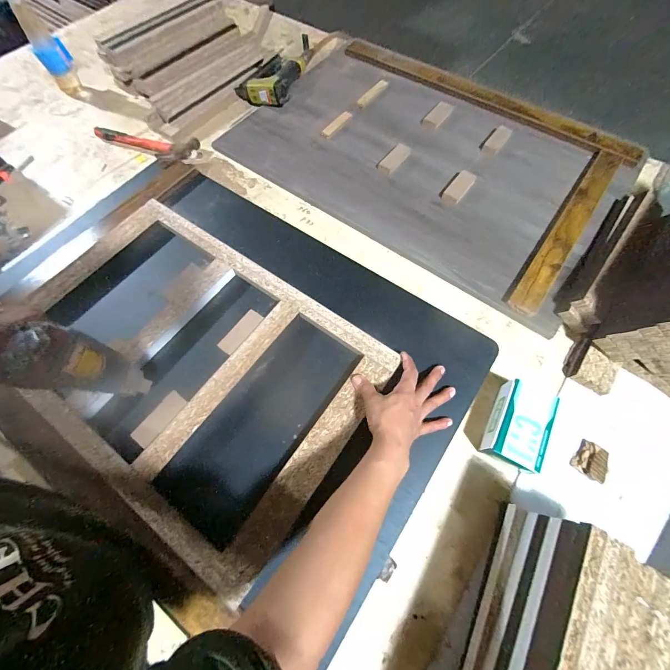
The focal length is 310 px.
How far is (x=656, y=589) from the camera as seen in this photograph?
0.27m

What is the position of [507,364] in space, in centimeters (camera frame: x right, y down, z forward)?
(28.1, 4.7, 50.9)

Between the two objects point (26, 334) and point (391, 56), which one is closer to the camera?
point (26, 334)

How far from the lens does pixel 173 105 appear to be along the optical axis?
0.72m

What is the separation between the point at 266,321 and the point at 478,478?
1.252ft

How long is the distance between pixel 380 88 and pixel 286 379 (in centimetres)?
75.2

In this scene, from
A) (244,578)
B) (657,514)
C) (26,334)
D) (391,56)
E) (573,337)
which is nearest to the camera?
(26,334)

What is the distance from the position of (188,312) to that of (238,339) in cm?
9.6

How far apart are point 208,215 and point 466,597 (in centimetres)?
72.5

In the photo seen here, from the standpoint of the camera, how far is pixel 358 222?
2.007ft

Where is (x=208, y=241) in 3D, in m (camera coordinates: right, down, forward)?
(-0.230, -0.169, 0.567)

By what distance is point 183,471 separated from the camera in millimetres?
422

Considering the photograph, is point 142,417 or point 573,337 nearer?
point 142,417

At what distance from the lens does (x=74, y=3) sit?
1.55 metres

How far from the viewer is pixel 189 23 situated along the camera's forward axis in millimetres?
791

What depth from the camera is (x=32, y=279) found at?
542 millimetres

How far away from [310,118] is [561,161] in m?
0.56

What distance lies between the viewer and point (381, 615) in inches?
14.79

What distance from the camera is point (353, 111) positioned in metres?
0.73

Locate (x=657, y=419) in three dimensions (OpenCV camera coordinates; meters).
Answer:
(0.478, 0.126, 0.464)

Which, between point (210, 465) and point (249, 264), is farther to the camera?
point (249, 264)

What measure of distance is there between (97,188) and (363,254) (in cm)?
58.5

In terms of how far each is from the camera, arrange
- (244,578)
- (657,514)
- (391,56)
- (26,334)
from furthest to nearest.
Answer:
(391,56), (657,514), (244,578), (26,334)
